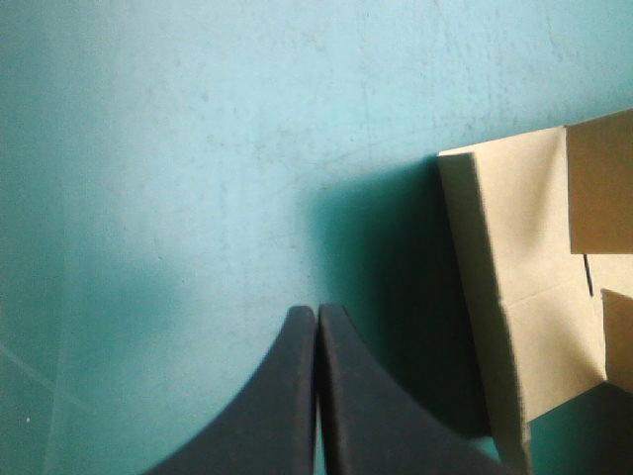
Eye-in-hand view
(1) Given 60 cm, is pixel (583, 438) nearer the camera than that?
A: Yes B: No
Solution: A
(2) which is nearer, pixel (370, 366) or pixel (216, 183)
A: pixel (216, 183) B: pixel (370, 366)
Solution: B
(3) How far is pixel (484, 421) from me, looking through this camera?
A: 57.3 cm B: 31.5 cm
Solution: B
(4) Report the depth value at pixel (75, 79).
A: 104.6 cm B: 22.9 cm C: 49.0 cm
Solution: B
(5) For this image, determine the depth of pixel (203, 327).
A: 24.5 cm B: 11.2 cm
Solution: A
